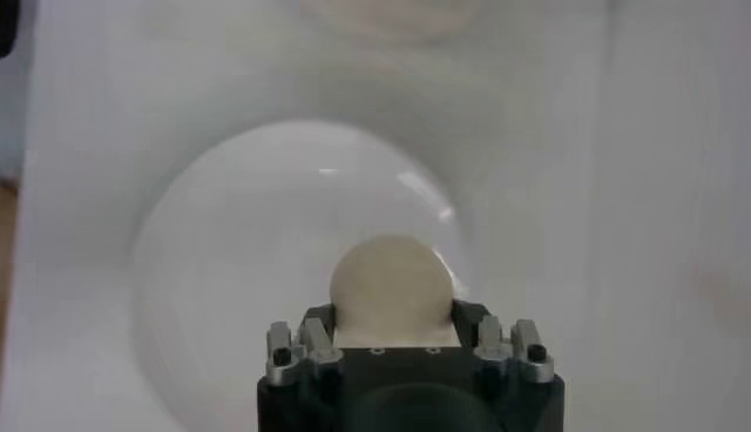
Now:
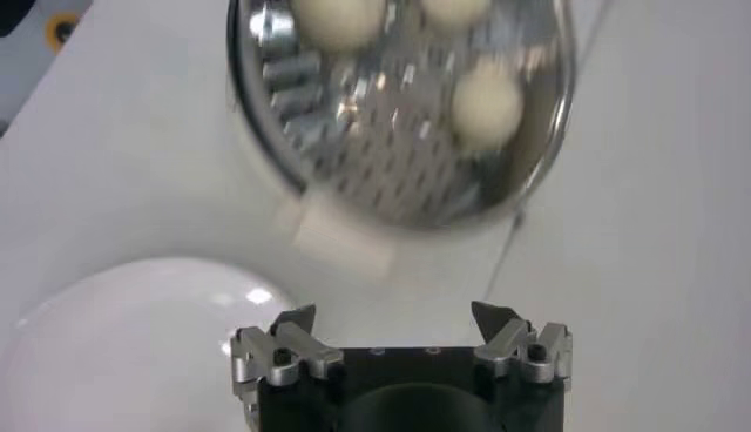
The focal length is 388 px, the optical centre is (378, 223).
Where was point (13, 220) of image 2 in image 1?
[83, 148]
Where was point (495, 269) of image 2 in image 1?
[604, 64]
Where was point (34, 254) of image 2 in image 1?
[118, 179]
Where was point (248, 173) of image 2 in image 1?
[296, 26]
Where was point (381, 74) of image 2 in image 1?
out of view
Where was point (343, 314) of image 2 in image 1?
[455, 159]
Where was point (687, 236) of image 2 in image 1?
out of view
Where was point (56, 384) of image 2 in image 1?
[197, 306]
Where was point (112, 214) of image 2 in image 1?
[175, 114]
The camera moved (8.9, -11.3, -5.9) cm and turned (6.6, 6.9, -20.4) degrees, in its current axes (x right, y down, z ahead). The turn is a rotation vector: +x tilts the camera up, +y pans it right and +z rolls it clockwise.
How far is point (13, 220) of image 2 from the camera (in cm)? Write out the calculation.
In image 1: (83, 148)
Lens distortion: small
With the camera's turn undone = (83, 148) rotated by (-6.6, -6.9, 20.4) degrees = (56, 75)
Shift in y = 75 - 220 = -145 px
Pixels from centre = 75 - 223 = -148 px
Depth = (focal length · move down - pixels from centre · move ahead) / shift = (388 · (-11.3) - (-148) · (-5.9)) / (-145) = (-4384.4 - 873.2) / (-145) = -5257.6 / (-145) = 36.3 cm
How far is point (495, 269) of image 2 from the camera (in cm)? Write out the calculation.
In image 1: (604, 64)
Lens distortion: small
With the camera's turn undone = (604, 64) rotated by (-6.6, -6.9, 20.4) degrees = (570, 193)
Shift in y = 193 - 269 = -76 px
Pixels from centre = 193 - 223 = -30 px
Depth = (focal length · move down - pixels from centre · move ahead) / shift = (388 · (-11.3) - (-30) · (-5.9)) / (-76) = (-4384.4 - 177) / (-76) = -4561.4 / (-76) = 60.0 cm
